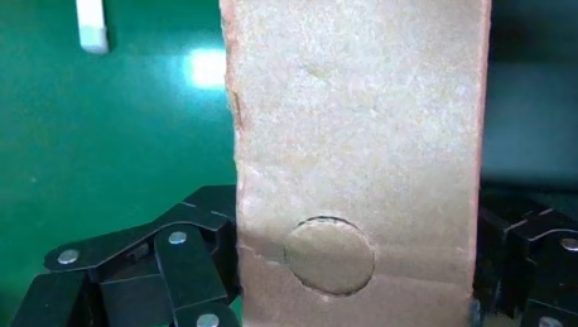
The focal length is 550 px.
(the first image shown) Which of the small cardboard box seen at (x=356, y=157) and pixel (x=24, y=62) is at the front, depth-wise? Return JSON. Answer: {"answer": "small cardboard box seen at (x=356, y=157)"}
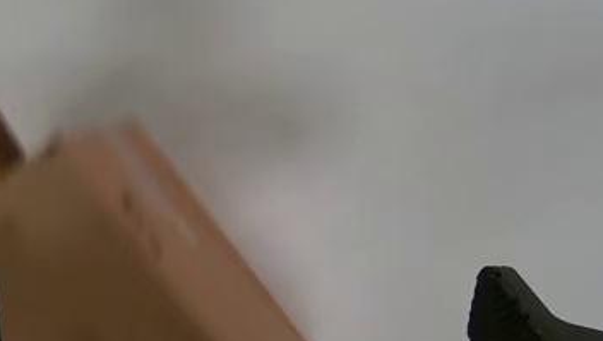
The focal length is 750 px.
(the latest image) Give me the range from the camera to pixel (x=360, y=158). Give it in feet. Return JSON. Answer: {"answer_ft": 1.4}
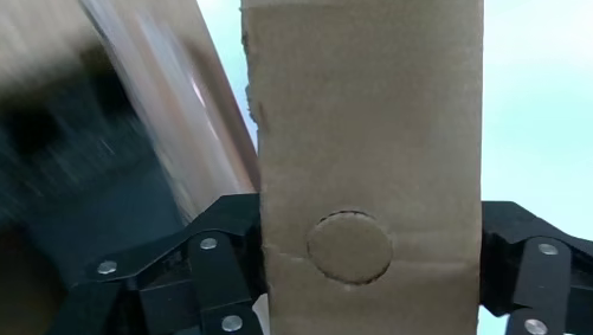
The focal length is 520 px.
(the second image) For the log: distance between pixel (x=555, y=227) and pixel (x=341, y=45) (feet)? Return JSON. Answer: {"answer_ft": 0.5}
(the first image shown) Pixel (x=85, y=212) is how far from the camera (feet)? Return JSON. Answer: {"answer_ft": 5.7}
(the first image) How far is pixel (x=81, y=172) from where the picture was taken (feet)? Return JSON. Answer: {"answer_ft": 5.6}
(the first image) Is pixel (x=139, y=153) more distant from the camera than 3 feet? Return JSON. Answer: {"answer": true}
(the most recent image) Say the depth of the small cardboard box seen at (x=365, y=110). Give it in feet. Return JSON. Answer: {"answer_ft": 0.4}
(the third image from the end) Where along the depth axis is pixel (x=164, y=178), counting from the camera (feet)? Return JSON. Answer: {"answer_ft": 5.2}
